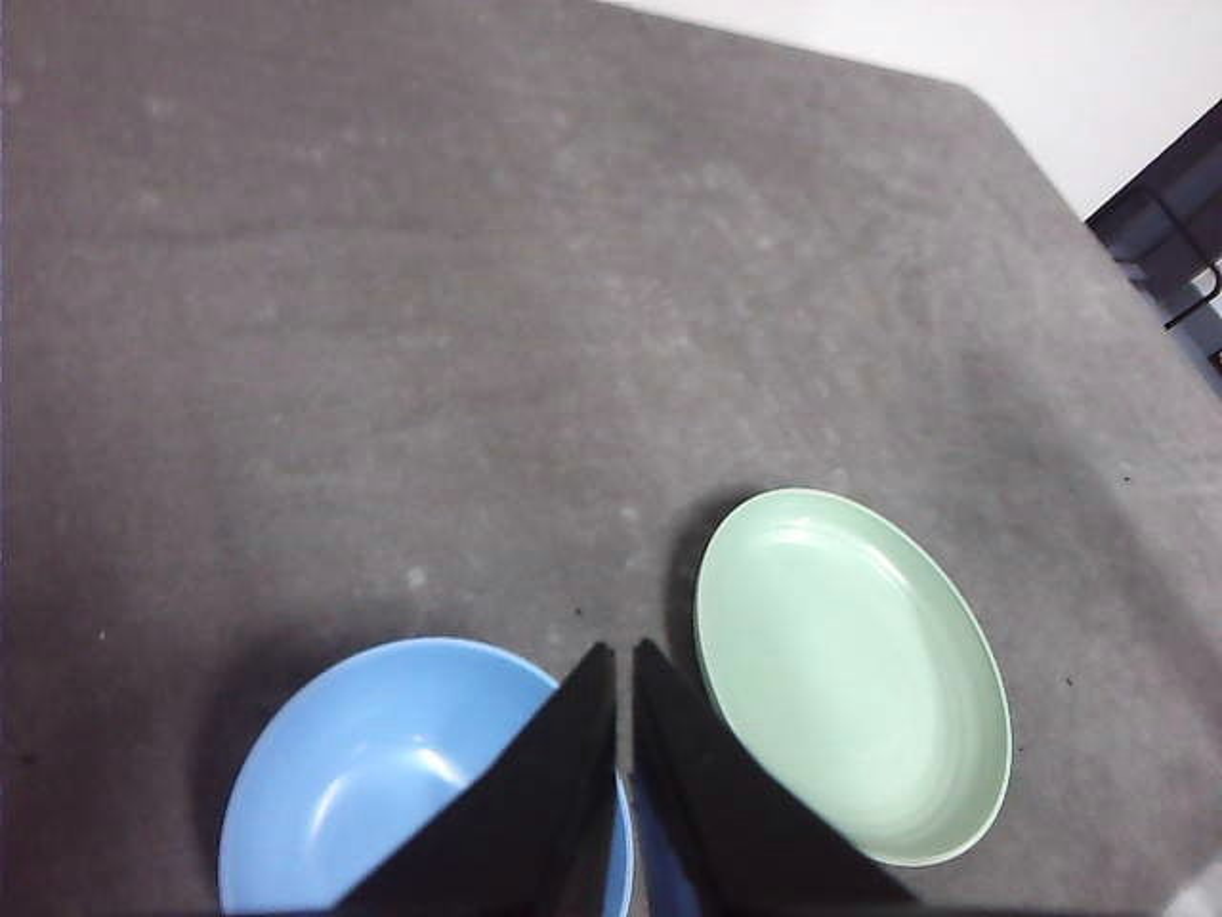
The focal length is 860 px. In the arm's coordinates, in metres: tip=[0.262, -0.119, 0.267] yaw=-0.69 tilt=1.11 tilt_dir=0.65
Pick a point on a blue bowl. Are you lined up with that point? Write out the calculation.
Blue bowl: pixel (396, 726)
Spot straight below the gripper: below the image
Offset right in the image ≈ 0.005 m
Offset up in the image ≈ 0.080 m
Image right, in the arm's axes = (cos(yaw), sin(yaw)) = (cos(-0.69), sin(-0.69)) = (0.771, -0.637)
Image up, in the arm's axes = (-sin(yaw), cos(yaw)) = (0.637, 0.771)
Move = offset right * image right + offset up * image up = 0.005 * (0.771, -0.637) + 0.080 * (0.637, 0.771) = (0.055, 0.058) m
Target = tip + move = (0.262, -0.119) + (0.055, 0.058) = (0.317, -0.061) m
Distance to move = sqrt(0.055^2 + 0.058^2) = 0.080 m
Lined up (within 0.02 m)? 0.080 >= 0.02, so no
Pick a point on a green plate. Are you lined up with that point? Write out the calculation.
Green plate: pixel (846, 660)
Spot straight below the gripper: below the image
Offset right in the image ≈ 0.240 m
Offset up in the image ≈ 0.163 m
Image right, in the arm's axes = (cos(yaw), sin(yaw)) = (cos(-0.69), sin(-0.69)) = (0.771, -0.637)
Image up, in the arm's axes = (-sin(yaw), cos(yaw)) = (0.637, 0.771)
Move = offset right * image right + offset up * image up = 0.240 * (0.771, -0.637) + 0.163 * (0.637, 0.771) = (0.289, -0.027) m
Target = tip + move = (0.262, -0.119) + (0.289, -0.027) = (0.551, -0.146) m
Distance to move = sqrt(0.289^2 + (-0.027)^2) = 0.290 m
Lined up (within 0.02 m)? 0.290 >= 0.02, so no
